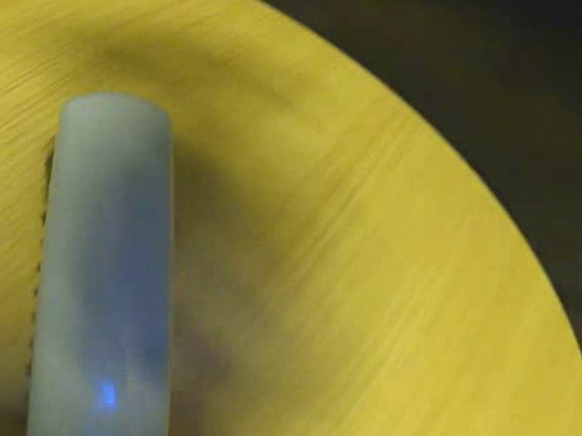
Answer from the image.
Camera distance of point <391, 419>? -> approximately 158 mm
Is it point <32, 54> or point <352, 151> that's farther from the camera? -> point <352, 151>
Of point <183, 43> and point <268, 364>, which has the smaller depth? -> point <268, 364>
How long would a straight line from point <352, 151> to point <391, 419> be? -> approximately 129 mm
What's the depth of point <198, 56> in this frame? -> approximately 184 mm
